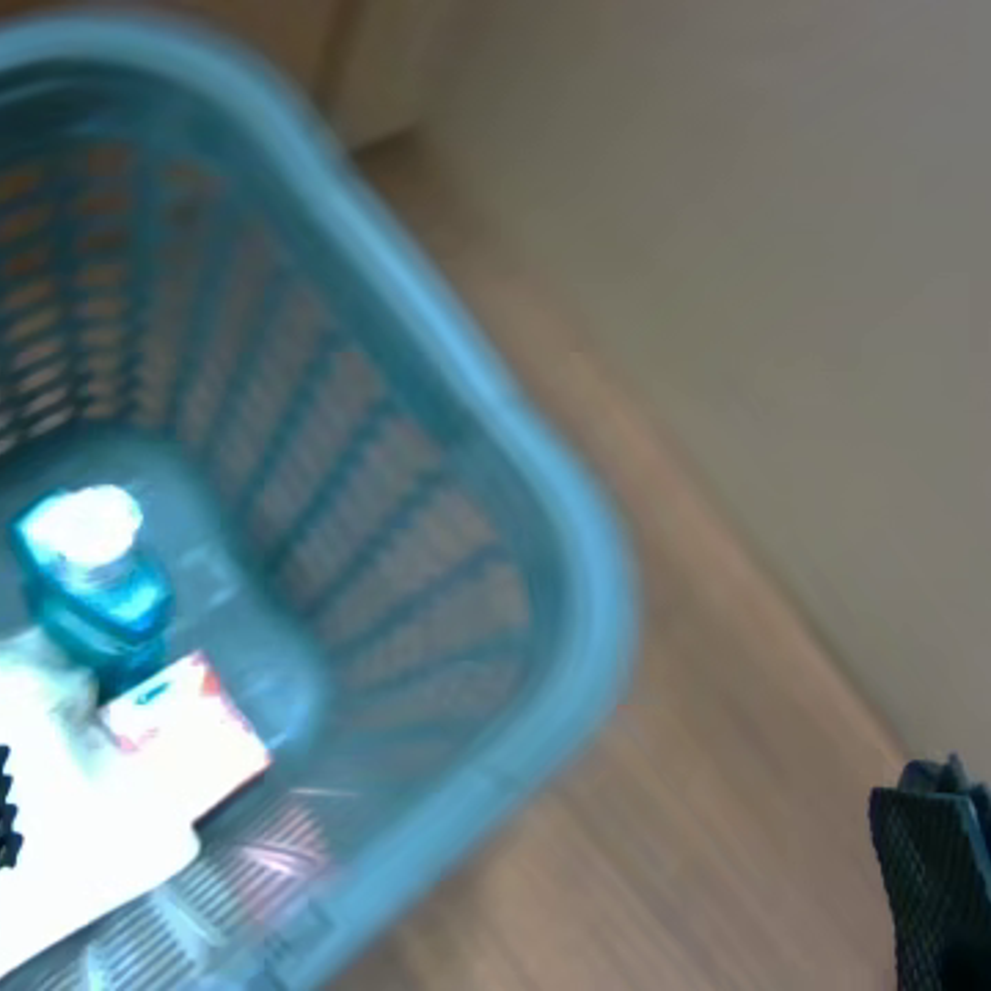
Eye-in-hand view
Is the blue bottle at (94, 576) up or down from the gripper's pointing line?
Shift down.
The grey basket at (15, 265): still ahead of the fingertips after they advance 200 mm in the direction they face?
Yes
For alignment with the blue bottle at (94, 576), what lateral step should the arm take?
Close to 14.4 cm left.
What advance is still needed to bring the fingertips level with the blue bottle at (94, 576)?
About 24.5 cm.
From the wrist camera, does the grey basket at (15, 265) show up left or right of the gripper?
Left!
